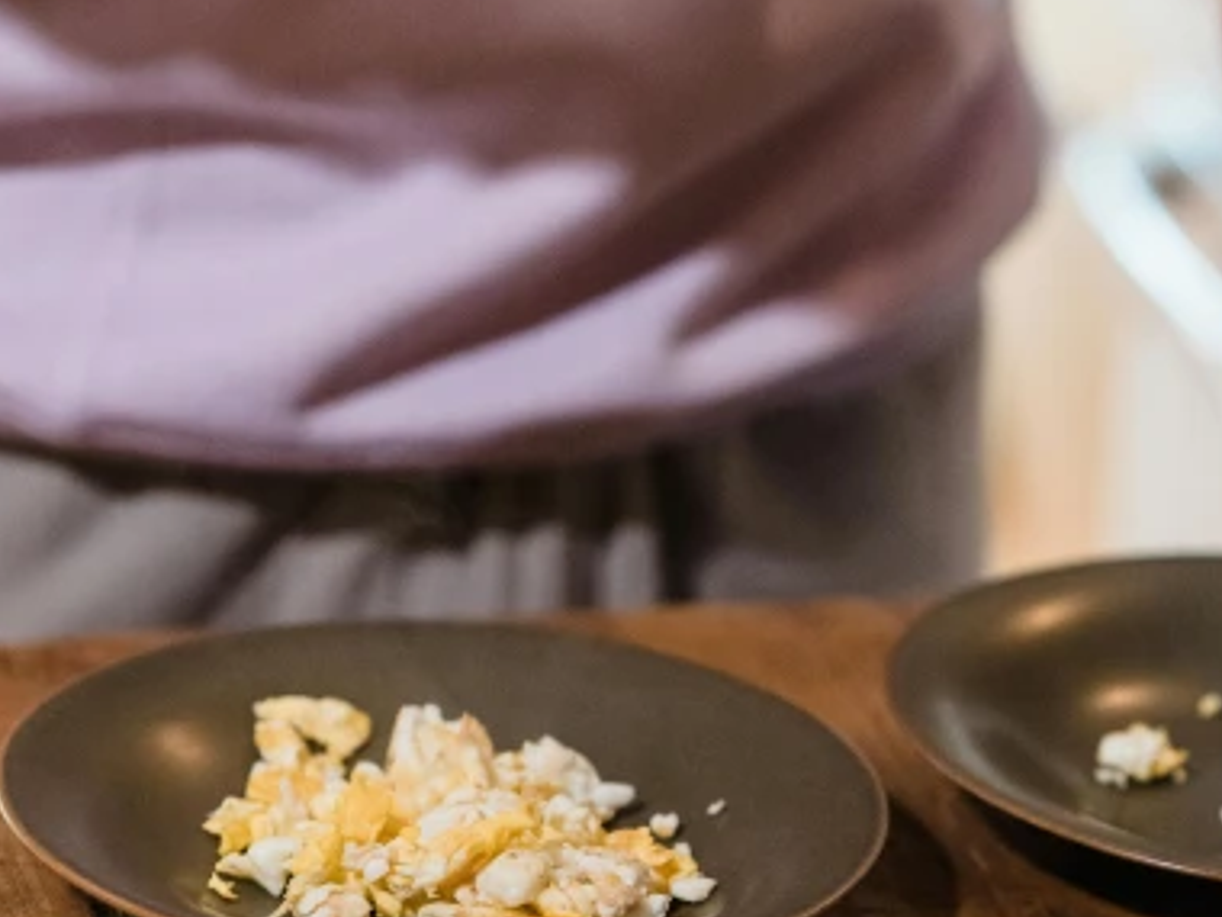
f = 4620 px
| camera depth of the point at column 580, row 323 | 156 centimetres. |
| camera depth of the dark ceramic plate at column 519, row 683 | 143 centimetres. |
| camera depth of the point at column 207, row 98 | 152 centimetres. |
| camera depth of the point at column 104, row 423 | 153 centimetres. |
| camera depth of the point at column 352, row 555 | 159 centimetres. |
| distance between the dark ceramic plate at column 519, row 683 and the point at column 207, row 98 | 24 centimetres. |
